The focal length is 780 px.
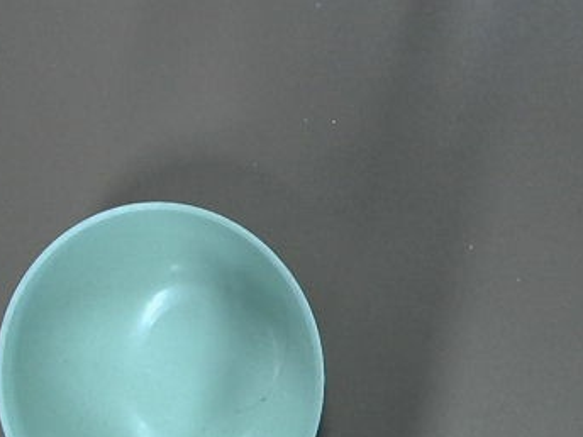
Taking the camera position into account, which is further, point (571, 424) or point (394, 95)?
point (394, 95)

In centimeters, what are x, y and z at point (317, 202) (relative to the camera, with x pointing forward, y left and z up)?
(35.0, -1.2, 0.7)

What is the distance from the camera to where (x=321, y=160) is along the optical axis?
1.150 ft

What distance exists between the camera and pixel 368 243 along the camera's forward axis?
0.343 m

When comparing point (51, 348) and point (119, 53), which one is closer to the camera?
point (51, 348)

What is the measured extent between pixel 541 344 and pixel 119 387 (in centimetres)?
18.7

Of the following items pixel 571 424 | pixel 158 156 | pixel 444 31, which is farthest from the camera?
pixel 158 156

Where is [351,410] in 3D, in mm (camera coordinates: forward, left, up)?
(340, -26, -85)

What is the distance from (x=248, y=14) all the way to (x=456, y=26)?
94 mm

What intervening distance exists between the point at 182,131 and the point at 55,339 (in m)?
0.109

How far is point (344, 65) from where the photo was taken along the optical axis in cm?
35.0

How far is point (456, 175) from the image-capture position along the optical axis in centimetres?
33.6

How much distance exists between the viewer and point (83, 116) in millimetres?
377

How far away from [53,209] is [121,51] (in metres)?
0.081

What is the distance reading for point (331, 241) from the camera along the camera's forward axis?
1.139 feet

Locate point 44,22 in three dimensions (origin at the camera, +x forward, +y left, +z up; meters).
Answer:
(0.385, 0.117, 0.093)

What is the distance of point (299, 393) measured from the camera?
12.46 inches

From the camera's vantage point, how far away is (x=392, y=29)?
34.6cm

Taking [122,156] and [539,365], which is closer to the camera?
[539,365]

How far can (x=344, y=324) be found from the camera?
344mm

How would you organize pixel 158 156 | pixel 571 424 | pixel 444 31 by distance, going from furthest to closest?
1. pixel 158 156
2. pixel 444 31
3. pixel 571 424

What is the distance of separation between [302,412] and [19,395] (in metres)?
0.116

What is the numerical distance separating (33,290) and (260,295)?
9.2 centimetres
